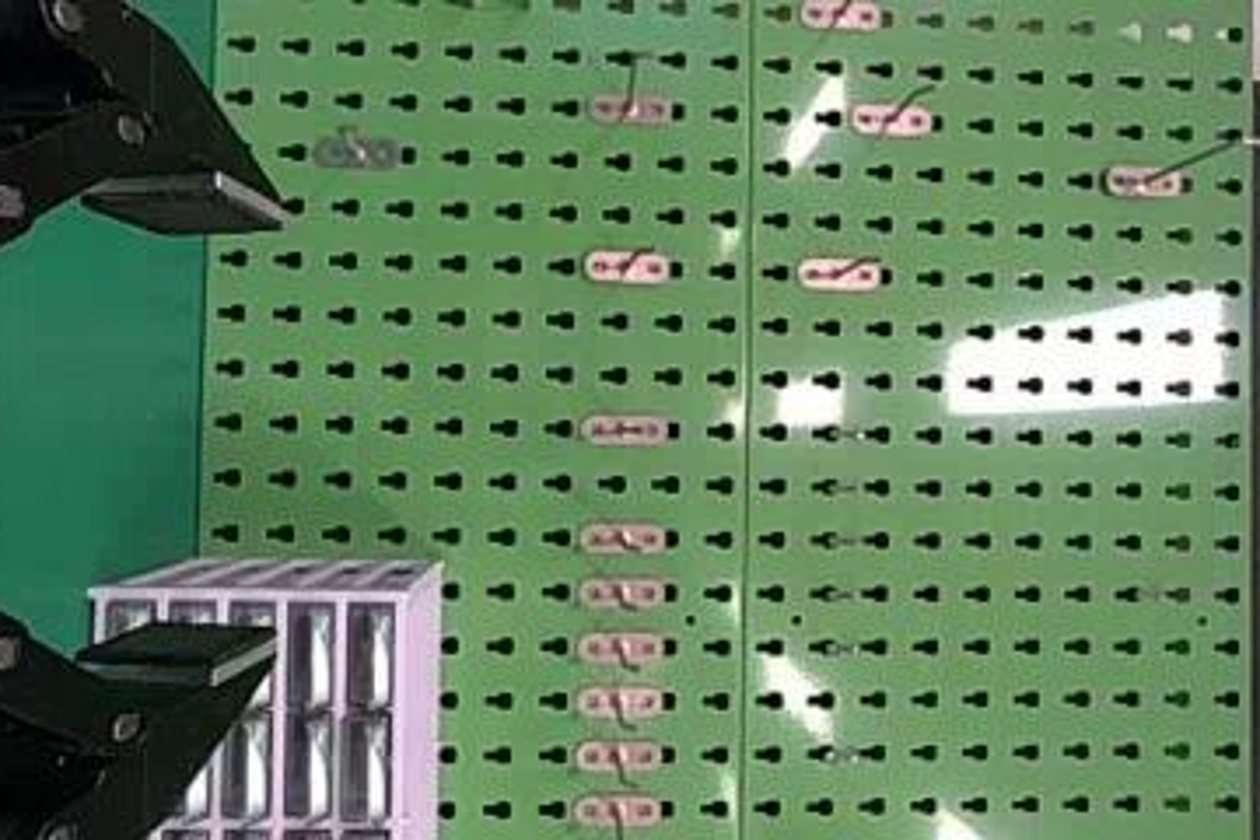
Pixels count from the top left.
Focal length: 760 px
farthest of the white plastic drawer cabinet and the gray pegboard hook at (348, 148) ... the gray pegboard hook
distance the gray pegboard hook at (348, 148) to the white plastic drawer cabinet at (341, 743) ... 17.6 inches
